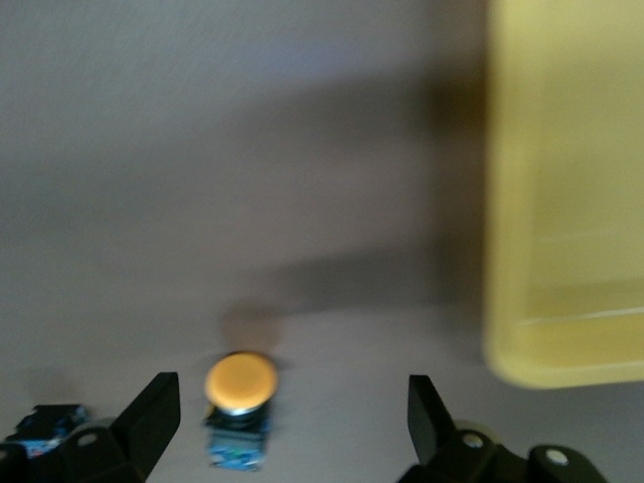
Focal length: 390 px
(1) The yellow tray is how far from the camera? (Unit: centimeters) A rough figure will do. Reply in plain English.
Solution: Depth: 21 cm.
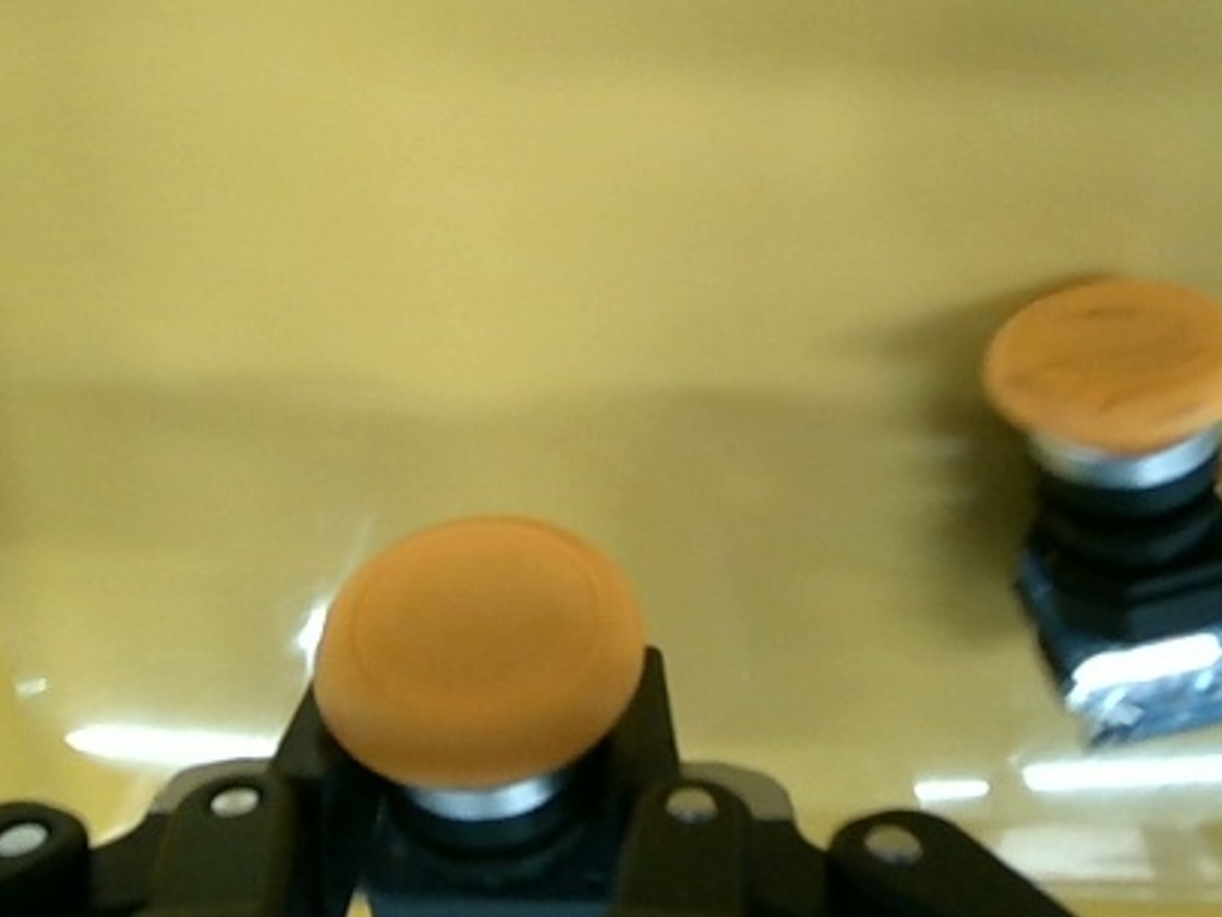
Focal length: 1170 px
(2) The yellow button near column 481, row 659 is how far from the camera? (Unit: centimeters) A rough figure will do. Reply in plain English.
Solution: Depth: 13 cm.
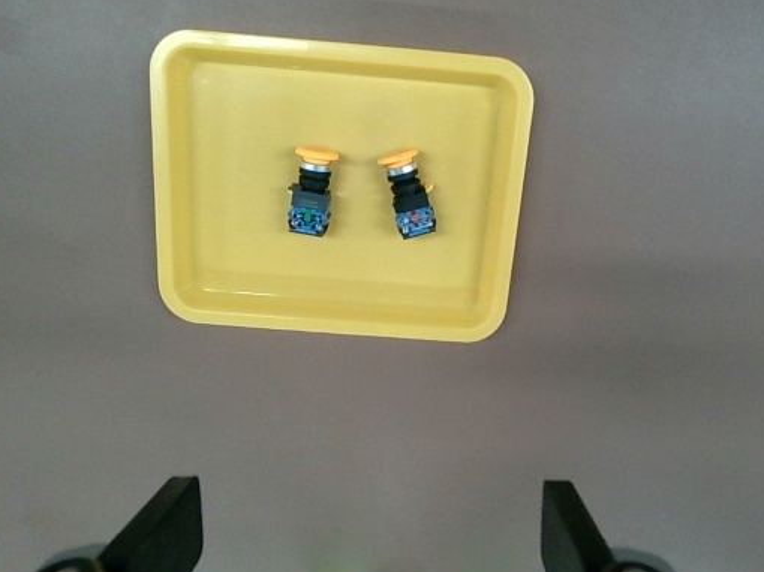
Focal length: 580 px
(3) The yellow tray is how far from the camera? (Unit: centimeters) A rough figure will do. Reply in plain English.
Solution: Depth: 53 cm.
